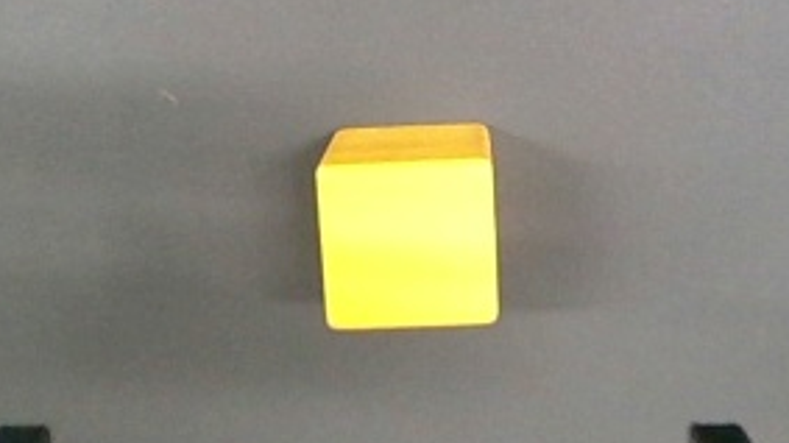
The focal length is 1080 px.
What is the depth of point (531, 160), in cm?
35.8
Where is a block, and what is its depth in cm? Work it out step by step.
Pixel: (408, 224)
Endpoints: (319, 231), (497, 223)
Apparent size = sqrt((497 - 319)^2 + (231 - 223)^2) = 178 px
Physical size ≈ 5.1 cm
Depth = focal length * physical size / apparent size = 1080 * 5.1 / 178 = 30.9 cm
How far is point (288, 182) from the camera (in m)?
0.36
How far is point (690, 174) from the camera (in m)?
0.36
